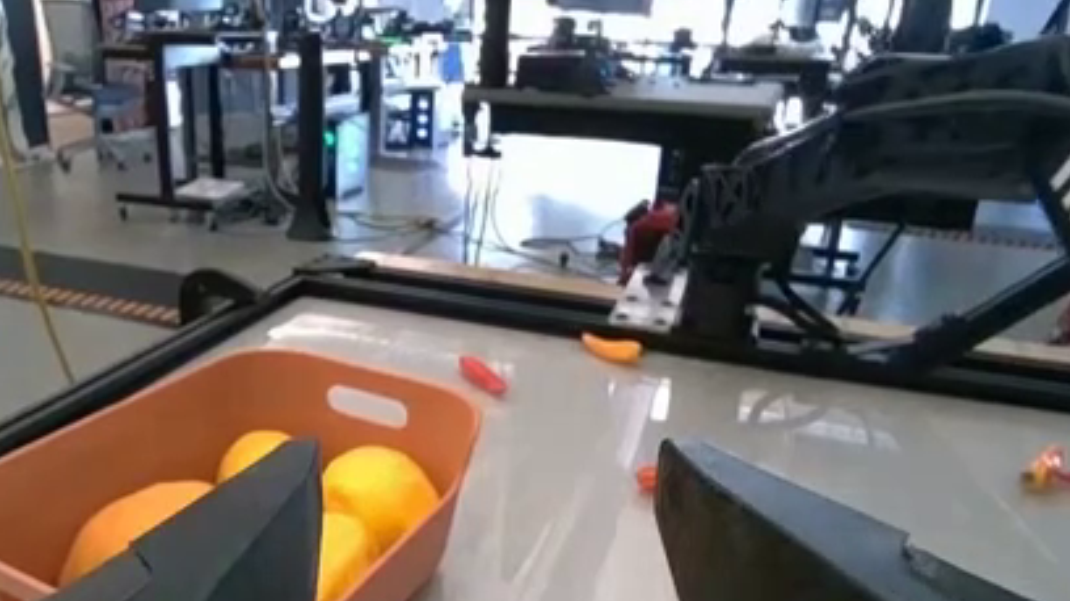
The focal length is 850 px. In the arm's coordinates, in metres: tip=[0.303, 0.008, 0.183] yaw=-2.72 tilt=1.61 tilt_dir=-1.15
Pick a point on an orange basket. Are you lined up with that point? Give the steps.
Orange basket: pixel (402, 544)
Going straight down, the gripper lands: below the picture
Gap right in the picture ≈ -0.009 m
Gap up in the picture ≈ 0.201 m
Picture right, in the arm's axes = (cos(yaw), sin(yaw)) = (cos(-2.72), sin(-2.72)) = (-0.912, -0.409)
Picture up, in the arm's axes = (-sin(yaw), cos(yaw)) = (0.409, -0.912)
Move = gap right × picture right + gap up × picture up = -0.009 × (-0.912, -0.409) + 0.201 × (0.409, -0.912) = (0.090, -0.180) m
Goal = tip + move = (0.303, 0.008) + (0.090, -0.180) = (0.393, -0.172) m
Distance to move = √(0.090² + (-0.180)²) = 0.201 m
Lined up (within 0.02 m)? 0.201 ≥ 0.02, so no
